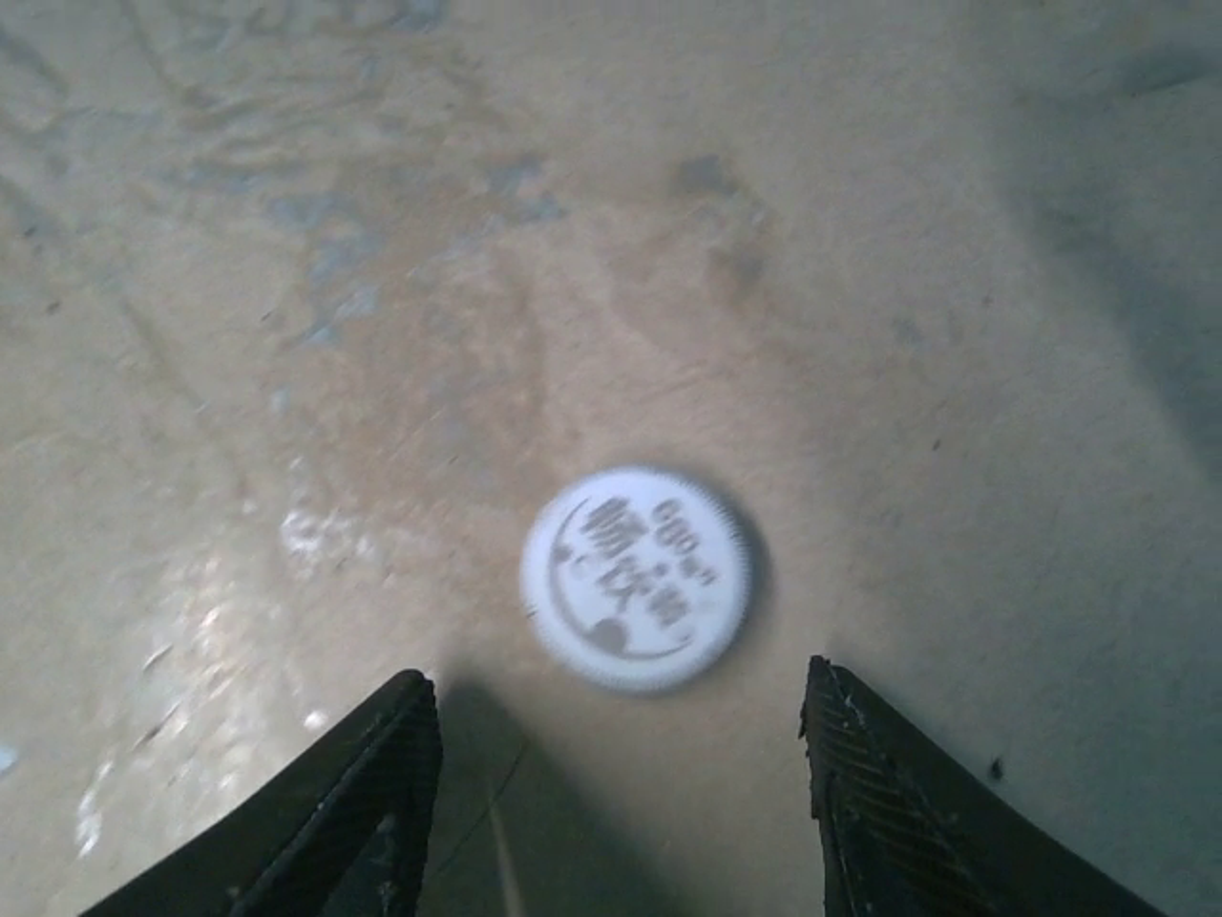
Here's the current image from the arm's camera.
the white cap real width (cm)	3.2
